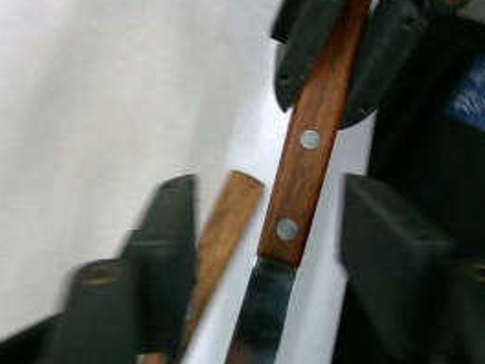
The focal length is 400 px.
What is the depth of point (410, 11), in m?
0.11
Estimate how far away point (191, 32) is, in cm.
19.2
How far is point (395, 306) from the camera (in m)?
0.07
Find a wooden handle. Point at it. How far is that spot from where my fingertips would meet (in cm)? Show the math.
Where the fingertips would meet: at (271, 205), depth ≈ 11.4 cm
Wooden handle: at (318, 109), depth ≈ 10.4 cm
Forward = object depth - fingertip depth = 10.4 - 11.4 = -1.0 cm
Right of the fingertips ≈ 1.2 cm
Down from the fingertips ≈ -2.6 cm
Straight-line distance = √(forward² + right² + down²) = √((-1.0)² + 1.2² + (-2.6)²) = 3.0 cm
